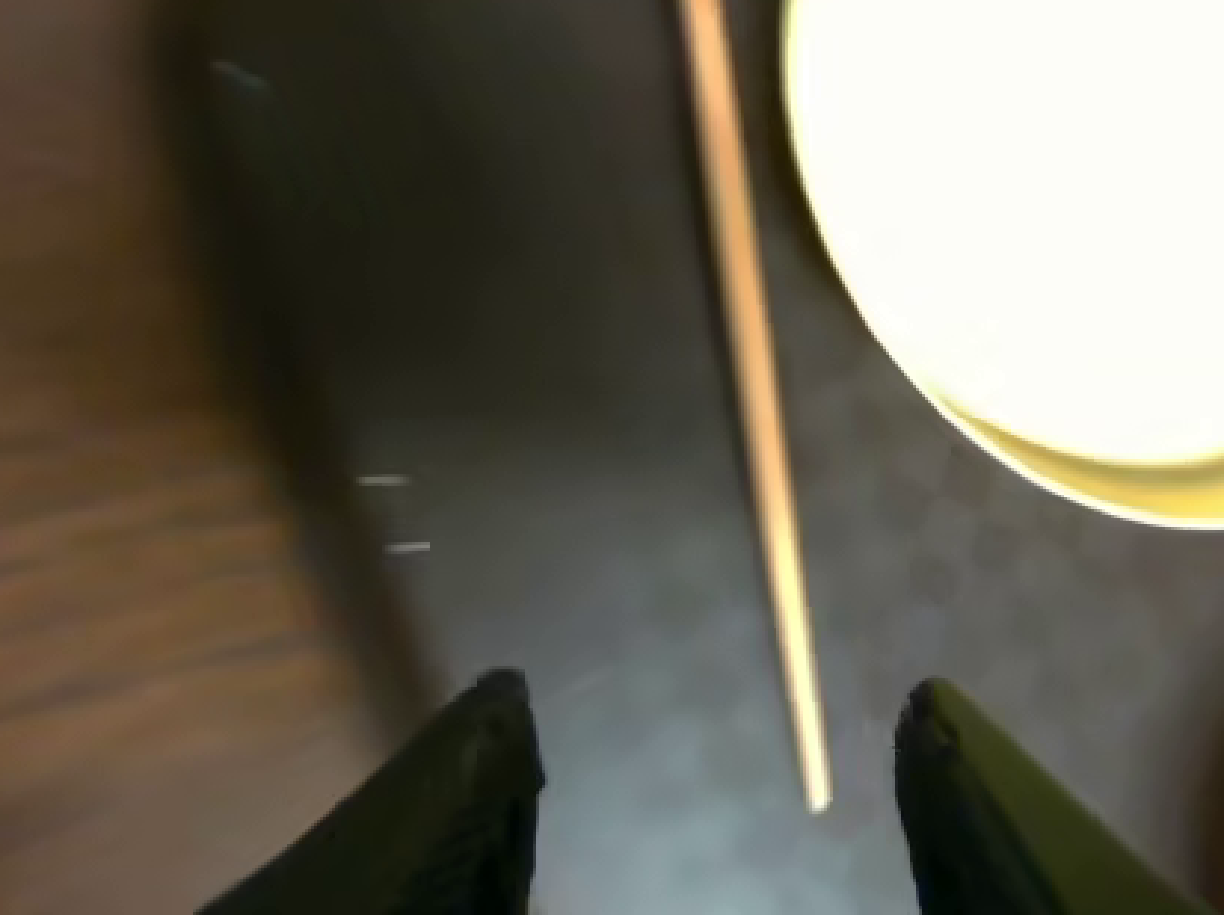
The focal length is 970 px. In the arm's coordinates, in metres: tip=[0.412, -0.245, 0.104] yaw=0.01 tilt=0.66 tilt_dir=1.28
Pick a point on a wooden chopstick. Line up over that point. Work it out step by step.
Wooden chopstick: at (739, 356)
Where the gripper would land: (601, 632)
Gap right in the picture ~ 0.028 m
Gap up in the picture ~ 0.058 m
Picture right, in the arm's axes = (cos(yaw), sin(yaw)) = (cos(0.01), sin(0.01)) = (1.000, 0.010)
Picture up, in the arm's axes = (-sin(yaw), cos(yaw)) = (-0.010, 1.000)
Move = gap right * picture right + gap up * picture up = 0.028 * (1.000, 0.010) + 0.058 * (-0.010, 1.000) = (0.027, 0.058) m
Target = tip + move = (0.412, -0.245) + (0.027, 0.058) = (0.439, -0.187) m
Length of the move = sqrt(0.027**2 + 0.058**2) = 0.064 m
Lined up already (within 0.02 m)? 0.064 >= 0.02, so no
